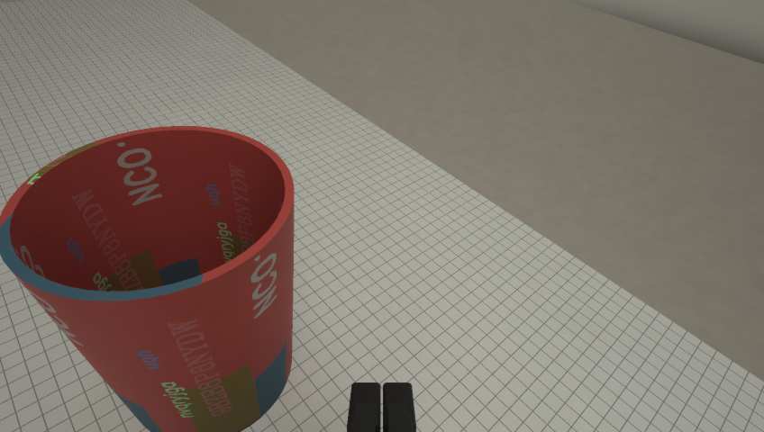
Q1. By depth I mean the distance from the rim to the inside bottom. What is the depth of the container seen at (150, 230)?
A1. 119 millimetres.

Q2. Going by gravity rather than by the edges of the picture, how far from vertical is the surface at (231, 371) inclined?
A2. 3 degrees.

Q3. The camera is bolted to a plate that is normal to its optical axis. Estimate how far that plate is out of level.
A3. 48 degrees.

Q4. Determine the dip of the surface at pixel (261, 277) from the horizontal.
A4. 87 degrees.

